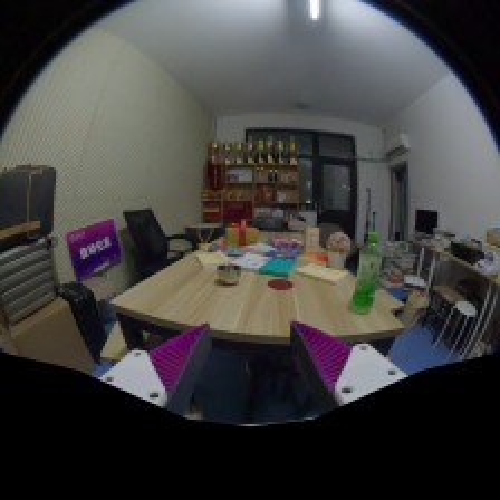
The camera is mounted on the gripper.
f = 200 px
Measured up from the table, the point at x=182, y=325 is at 0.0 centimeters.
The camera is 27.8 centimeters above the table.
